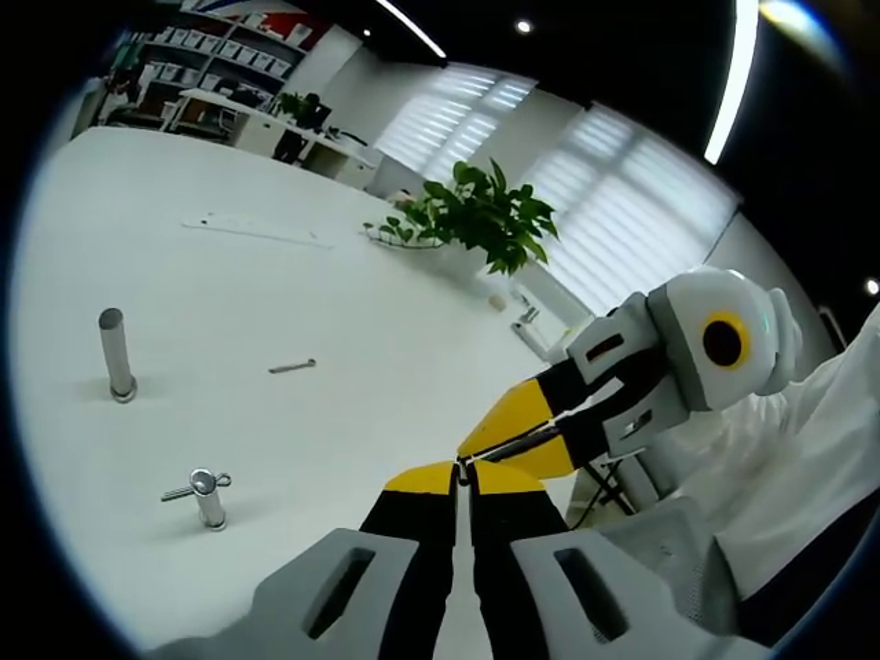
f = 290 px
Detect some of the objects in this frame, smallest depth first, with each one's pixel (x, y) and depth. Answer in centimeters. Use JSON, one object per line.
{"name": "green potted plant", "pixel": [477, 213], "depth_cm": 72.4}
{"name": "white window blind", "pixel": [634, 212], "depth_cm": 197.2}
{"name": "white window blind", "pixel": [462, 106], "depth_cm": 271.1}

